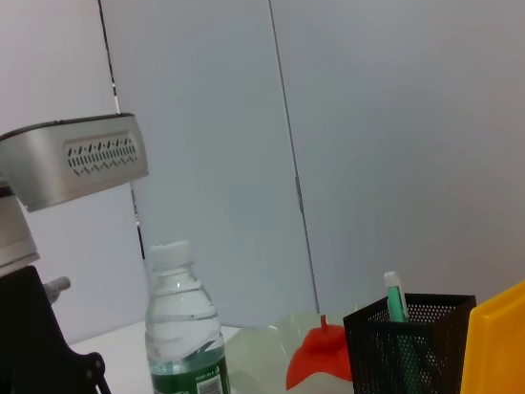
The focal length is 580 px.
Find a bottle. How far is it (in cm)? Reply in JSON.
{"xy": [185, 344], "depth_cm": 45.4}
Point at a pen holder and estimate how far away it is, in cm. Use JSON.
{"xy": [406, 365], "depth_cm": 39.4}
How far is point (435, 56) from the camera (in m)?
0.581
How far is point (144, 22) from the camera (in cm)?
92.6
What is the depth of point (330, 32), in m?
0.667
